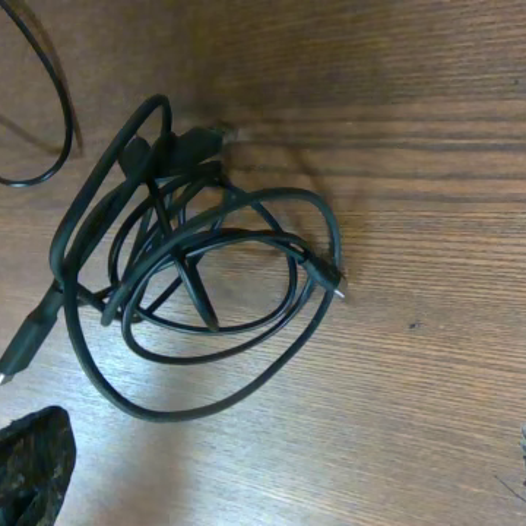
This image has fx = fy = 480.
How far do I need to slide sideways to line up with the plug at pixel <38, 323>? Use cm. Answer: left 9 centimetres
